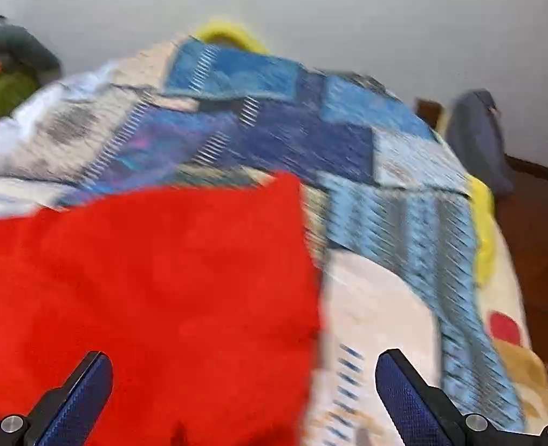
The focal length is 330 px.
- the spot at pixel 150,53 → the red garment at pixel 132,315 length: 59.3 cm
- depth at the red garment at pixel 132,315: 23.6 cm
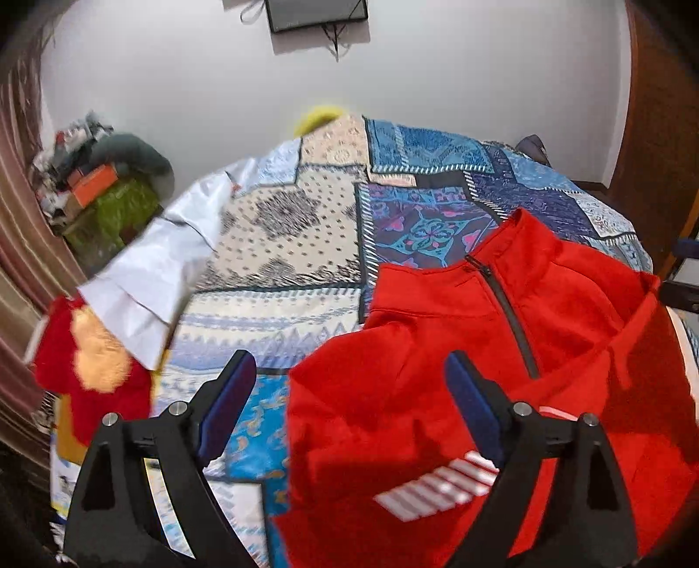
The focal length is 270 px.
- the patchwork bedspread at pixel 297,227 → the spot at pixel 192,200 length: 30.2 cm
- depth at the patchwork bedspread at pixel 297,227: 38.1 cm
